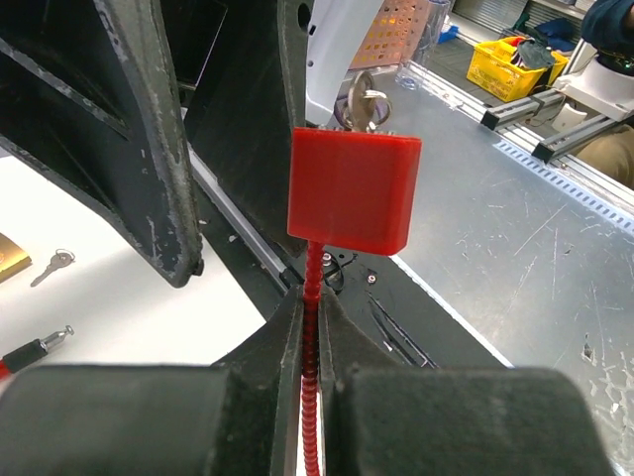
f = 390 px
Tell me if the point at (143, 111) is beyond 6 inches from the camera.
no

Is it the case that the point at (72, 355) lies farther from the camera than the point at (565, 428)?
yes

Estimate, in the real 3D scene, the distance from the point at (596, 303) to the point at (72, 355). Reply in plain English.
From the point at (596, 303) to the point at (72, 355) it is 21.5 inches.

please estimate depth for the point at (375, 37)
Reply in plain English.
In camera coordinates, the point at (375, 37) has a depth of 28.9 inches.

